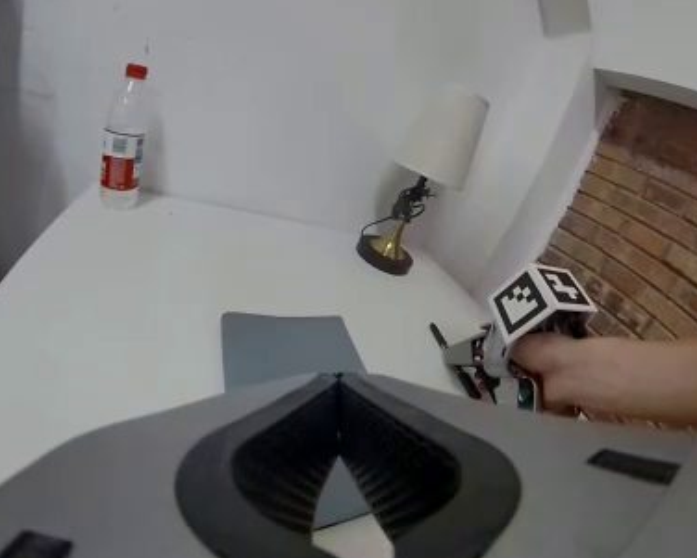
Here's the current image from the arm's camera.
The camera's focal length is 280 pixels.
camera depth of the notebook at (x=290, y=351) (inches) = 12.3
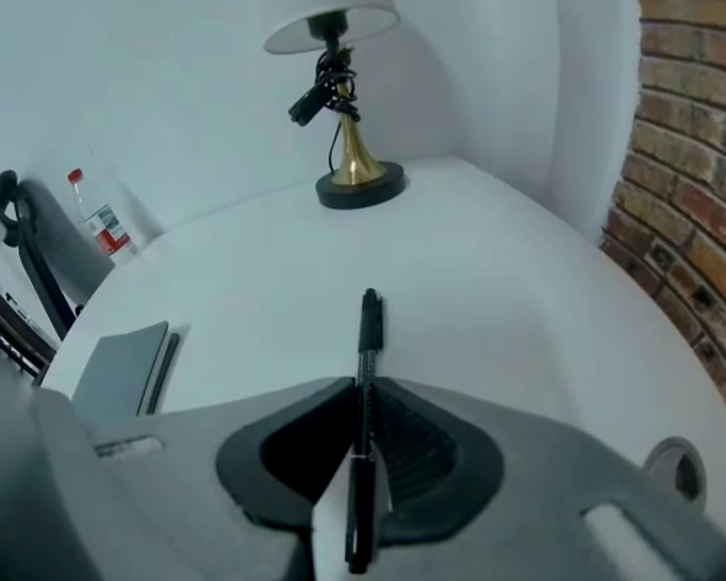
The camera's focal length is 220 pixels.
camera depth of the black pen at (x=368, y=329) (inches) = 5.4
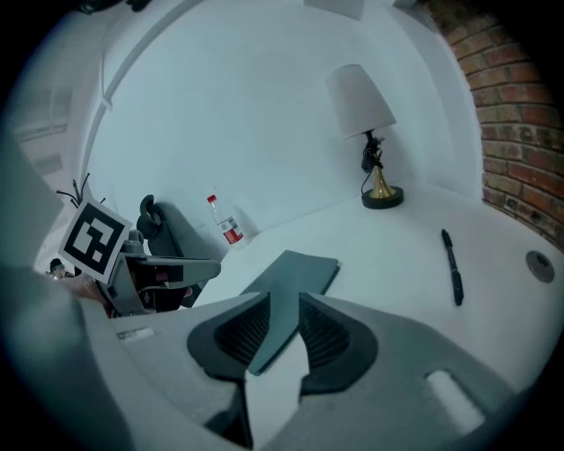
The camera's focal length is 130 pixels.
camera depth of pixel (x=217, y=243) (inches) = 24.8
